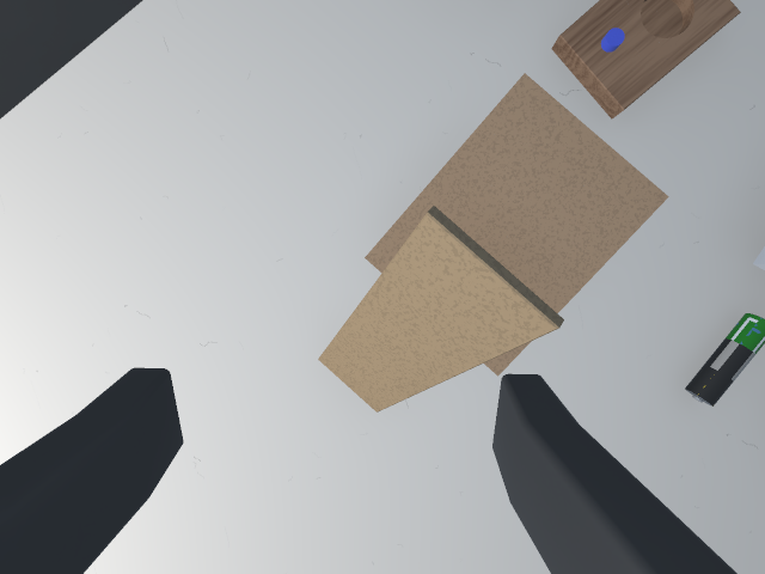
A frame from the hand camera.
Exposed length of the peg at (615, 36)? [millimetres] 6 mm
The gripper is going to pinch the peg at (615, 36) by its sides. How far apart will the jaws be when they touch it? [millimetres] 8 mm
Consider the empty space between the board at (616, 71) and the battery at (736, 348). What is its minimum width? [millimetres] 122 mm
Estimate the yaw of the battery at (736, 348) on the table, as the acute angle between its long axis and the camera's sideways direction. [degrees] 56°
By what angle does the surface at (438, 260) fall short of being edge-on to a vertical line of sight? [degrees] 36°
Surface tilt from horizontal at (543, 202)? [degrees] 0°
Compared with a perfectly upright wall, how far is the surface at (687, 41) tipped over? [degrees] 90°
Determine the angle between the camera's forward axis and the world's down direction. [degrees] 7°
